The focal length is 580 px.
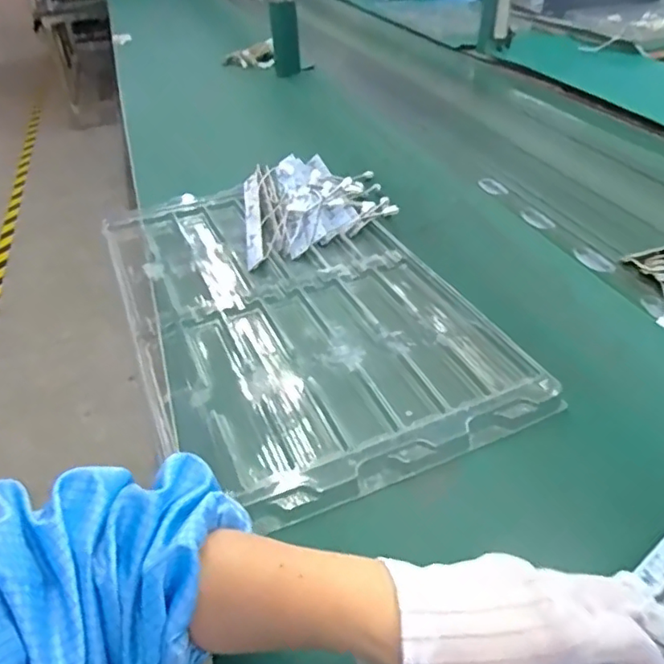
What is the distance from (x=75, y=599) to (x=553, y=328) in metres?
0.470

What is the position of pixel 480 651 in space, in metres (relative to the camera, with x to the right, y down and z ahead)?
(0.066, 0.142, 0.259)

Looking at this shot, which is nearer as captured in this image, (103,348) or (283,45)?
(283,45)

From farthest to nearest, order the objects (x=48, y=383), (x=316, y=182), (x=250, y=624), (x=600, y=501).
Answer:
1. (x=48, y=383)
2. (x=316, y=182)
3. (x=600, y=501)
4. (x=250, y=624)

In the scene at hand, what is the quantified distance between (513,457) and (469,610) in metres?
0.239

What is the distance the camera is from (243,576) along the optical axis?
28.2 centimetres

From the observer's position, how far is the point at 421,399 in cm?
49.4

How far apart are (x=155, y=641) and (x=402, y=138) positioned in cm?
88.4

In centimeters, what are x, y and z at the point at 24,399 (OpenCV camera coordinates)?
(-79.9, 17.6, 151.5)

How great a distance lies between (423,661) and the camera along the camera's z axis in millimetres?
256

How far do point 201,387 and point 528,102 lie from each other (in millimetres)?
867

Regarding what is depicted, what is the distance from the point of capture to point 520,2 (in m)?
1.679

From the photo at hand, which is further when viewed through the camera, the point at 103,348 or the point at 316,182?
the point at 103,348

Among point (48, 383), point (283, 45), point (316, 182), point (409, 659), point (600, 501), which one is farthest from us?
point (48, 383)

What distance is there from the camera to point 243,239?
2.301 feet

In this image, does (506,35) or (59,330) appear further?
(59,330)

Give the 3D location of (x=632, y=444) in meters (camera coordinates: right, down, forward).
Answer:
(0.248, 0.093, 0.481)

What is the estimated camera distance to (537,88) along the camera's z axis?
1133mm

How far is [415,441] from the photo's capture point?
0.440m

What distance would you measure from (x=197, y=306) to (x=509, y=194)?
1.529 ft

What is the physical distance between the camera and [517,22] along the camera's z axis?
1549 mm

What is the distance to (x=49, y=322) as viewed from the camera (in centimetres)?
172.1

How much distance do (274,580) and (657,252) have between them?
572 millimetres
